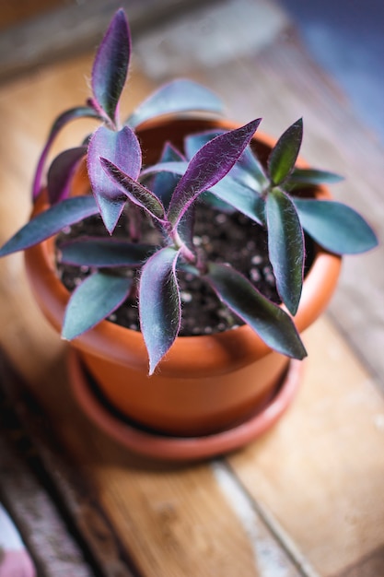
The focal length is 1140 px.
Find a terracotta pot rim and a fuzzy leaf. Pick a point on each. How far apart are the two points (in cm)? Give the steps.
Terracotta pot rim: at (185, 346), depth ~ 55.3 cm
Fuzzy leaf: at (159, 304), depth ~ 51.6 cm
Difference in the image plane ~ 2.4 cm
Depth difference = 55.3 - 51.6 = 3.7 cm
Straight-line distance = sqrt(difference in the image plane**2 + depth difference**2) = sqrt(2.4**2 + 3.7**2) = 4.4 cm
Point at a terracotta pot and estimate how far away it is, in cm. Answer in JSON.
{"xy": [192, 362], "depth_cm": 55.3}
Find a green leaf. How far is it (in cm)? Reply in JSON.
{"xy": [285, 247], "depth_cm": 53.1}
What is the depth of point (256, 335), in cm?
55.4
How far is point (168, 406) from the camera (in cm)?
62.1
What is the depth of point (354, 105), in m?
0.79
